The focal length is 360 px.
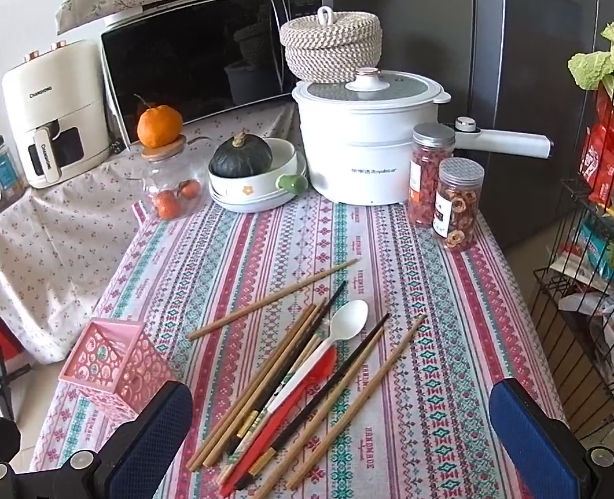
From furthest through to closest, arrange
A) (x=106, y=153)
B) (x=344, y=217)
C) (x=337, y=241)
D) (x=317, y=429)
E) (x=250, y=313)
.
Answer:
(x=106, y=153), (x=344, y=217), (x=337, y=241), (x=250, y=313), (x=317, y=429)

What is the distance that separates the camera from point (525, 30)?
474 millimetres

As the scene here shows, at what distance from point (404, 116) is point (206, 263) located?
0.34 meters

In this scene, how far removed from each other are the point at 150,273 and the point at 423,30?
2.310ft

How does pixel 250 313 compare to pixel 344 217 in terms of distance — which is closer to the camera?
pixel 250 313

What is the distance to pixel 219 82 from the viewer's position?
65.3cm

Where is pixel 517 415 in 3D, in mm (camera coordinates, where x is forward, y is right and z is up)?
(78, 58, -45)

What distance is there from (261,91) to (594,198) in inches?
25.40

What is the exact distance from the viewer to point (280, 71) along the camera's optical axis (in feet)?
2.27

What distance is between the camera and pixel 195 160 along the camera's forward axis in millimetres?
603

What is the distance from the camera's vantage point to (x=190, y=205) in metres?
0.63

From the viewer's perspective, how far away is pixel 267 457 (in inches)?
10.97

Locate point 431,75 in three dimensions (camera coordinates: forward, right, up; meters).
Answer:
(0.671, 0.258, 0.382)

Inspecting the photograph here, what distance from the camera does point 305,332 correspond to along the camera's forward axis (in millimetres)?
390

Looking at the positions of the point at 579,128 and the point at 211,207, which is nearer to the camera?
the point at 211,207

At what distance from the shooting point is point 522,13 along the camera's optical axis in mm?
449

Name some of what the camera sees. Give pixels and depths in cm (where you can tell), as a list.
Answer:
- orange (160, 127): 53.5 cm
- pink perforated basket (116, 362)
- squash (241, 156): 54.8 cm
- red utensil (272, 429): 30.0 cm
- white cooker (370, 140): 47.1 cm
- white spoon (341, 331): 37.7 cm

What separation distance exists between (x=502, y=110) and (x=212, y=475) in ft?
2.36
